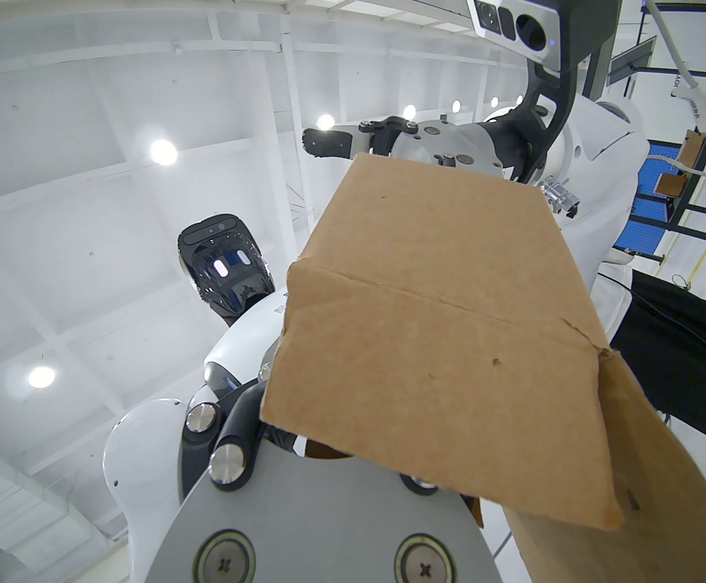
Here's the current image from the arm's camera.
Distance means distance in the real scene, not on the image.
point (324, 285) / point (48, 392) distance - 4.92 meters
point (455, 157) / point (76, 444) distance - 5.57 meters
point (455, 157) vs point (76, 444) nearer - point (455, 157)
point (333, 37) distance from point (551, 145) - 4.12 meters
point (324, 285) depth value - 0.06 meters
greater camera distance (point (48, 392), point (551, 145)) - point (48, 392)
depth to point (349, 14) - 3.00 meters
